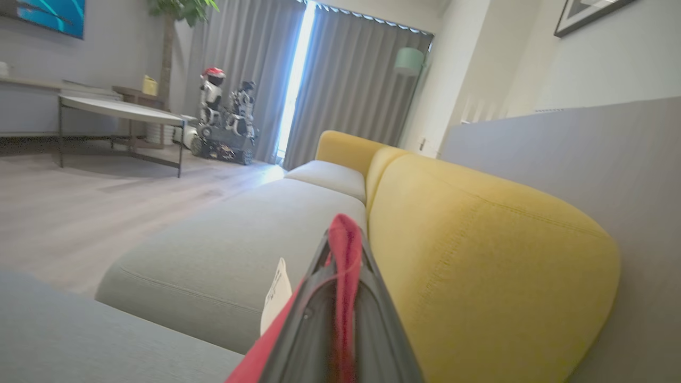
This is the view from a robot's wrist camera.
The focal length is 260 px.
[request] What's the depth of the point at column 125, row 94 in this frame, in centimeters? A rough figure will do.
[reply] 239 centimeters
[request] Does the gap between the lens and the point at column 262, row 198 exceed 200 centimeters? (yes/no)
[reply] no
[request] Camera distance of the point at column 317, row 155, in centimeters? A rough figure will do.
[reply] 286 centimeters
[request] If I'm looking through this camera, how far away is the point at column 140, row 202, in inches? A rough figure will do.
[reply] 60 inches
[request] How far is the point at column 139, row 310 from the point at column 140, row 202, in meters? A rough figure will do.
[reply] 1.34 meters
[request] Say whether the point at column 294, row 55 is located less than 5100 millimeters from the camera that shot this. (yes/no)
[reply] yes
